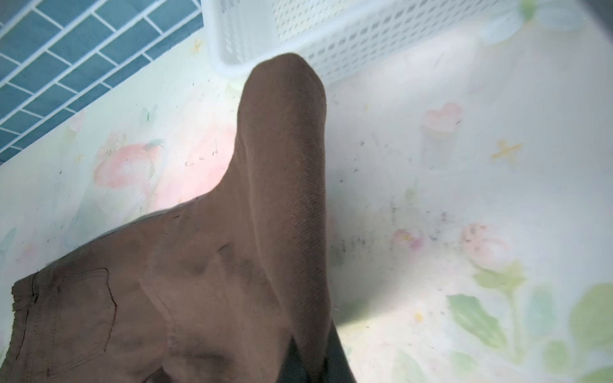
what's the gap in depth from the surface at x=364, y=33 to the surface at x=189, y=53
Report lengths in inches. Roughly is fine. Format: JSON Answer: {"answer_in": 8}
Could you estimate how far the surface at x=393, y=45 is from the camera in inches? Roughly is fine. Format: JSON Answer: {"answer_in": 9}
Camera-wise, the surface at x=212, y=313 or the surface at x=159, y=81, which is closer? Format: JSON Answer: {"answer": "surface at x=212, y=313"}
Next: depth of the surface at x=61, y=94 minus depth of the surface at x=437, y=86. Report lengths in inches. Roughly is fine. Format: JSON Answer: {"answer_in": 9}
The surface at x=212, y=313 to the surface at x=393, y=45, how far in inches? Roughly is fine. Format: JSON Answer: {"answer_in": 14}
